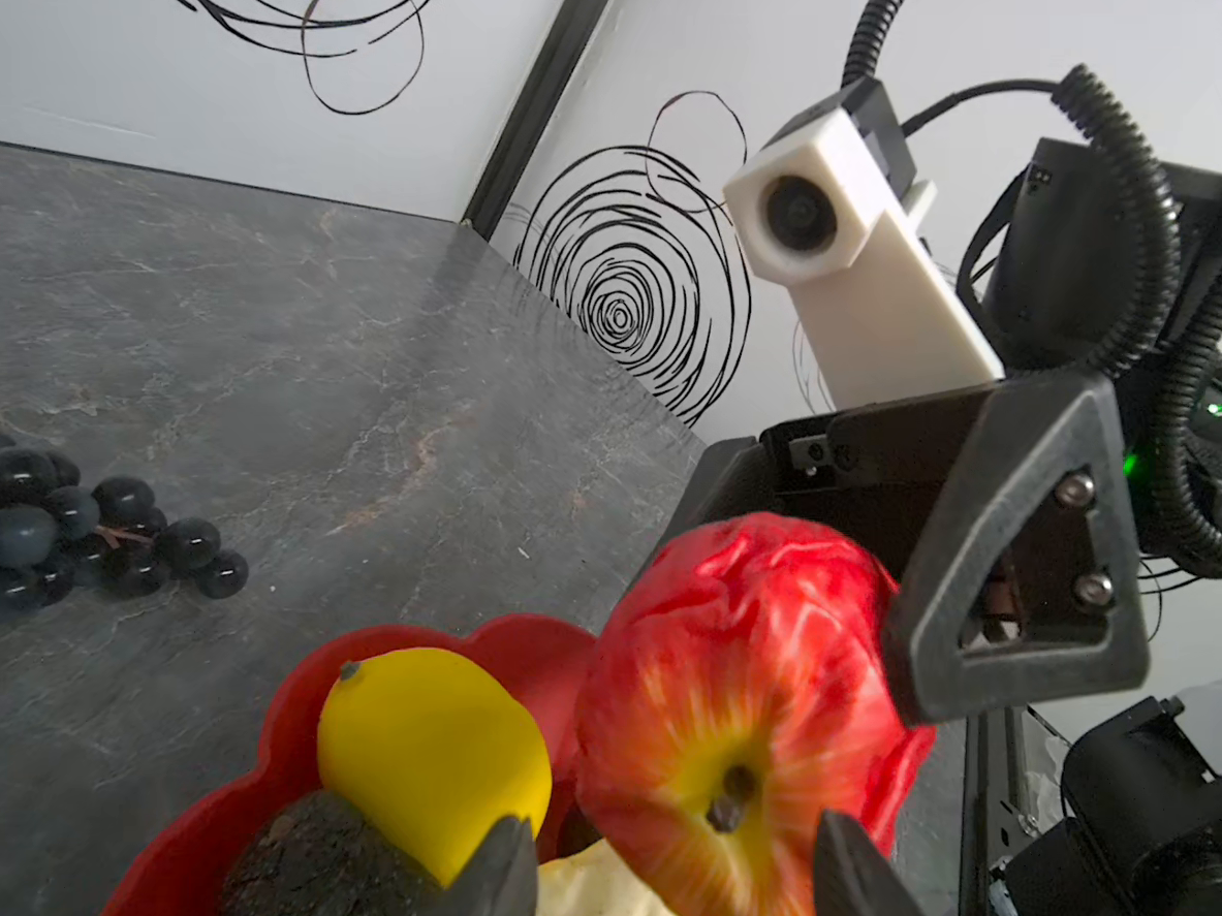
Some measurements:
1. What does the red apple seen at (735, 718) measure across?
Roughly 6.8 cm.
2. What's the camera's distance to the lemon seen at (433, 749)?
That's 20.9 cm.
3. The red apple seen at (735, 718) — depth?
I'd say 11.2 cm.
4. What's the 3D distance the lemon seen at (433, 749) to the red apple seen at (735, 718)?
Around 13.6 cm.
